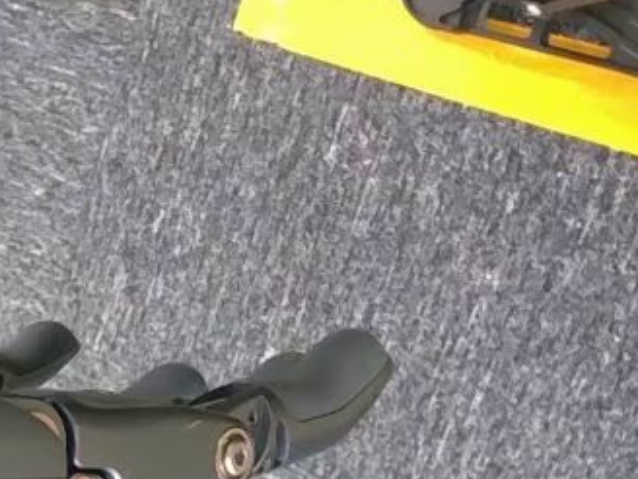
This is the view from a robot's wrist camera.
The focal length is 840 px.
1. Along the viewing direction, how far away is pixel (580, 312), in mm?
569
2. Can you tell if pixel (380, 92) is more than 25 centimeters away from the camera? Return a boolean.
true
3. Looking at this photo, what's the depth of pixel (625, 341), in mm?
560
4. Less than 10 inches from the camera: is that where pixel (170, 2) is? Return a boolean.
false
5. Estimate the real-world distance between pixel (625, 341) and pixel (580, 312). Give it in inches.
1.2
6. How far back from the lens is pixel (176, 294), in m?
0.691
